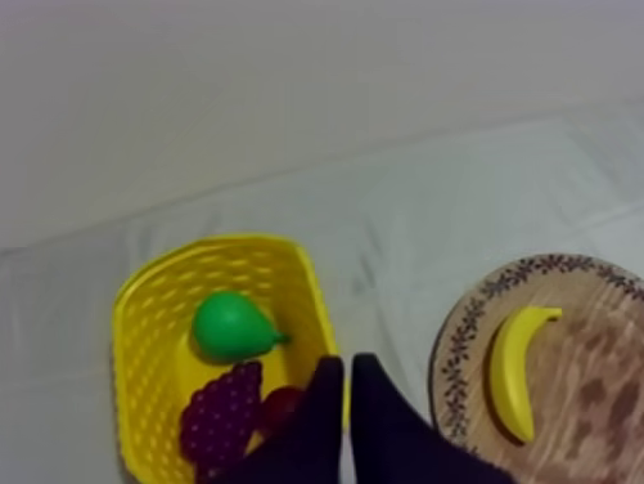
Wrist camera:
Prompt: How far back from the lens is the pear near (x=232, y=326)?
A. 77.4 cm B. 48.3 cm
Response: B. 48.3 cm

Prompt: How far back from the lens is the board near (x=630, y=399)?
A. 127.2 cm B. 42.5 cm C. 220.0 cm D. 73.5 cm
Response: B. 42.5 cm

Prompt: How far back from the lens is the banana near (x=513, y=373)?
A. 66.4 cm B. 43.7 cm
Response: B. 43.7 cm

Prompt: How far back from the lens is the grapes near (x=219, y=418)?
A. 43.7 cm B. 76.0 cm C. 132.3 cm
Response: A. 43.7 cm

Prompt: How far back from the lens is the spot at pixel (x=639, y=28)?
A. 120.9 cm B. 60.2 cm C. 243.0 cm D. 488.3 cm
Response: B. 60.2 cm

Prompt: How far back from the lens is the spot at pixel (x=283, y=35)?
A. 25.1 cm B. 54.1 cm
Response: B. 54.1 cm

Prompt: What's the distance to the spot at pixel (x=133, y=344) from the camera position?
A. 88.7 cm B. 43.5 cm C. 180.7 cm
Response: B. 43.5 cm

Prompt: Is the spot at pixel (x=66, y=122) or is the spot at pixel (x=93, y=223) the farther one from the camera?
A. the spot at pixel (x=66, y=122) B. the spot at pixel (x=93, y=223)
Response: B. the spot at pixel (x=93, y=223)

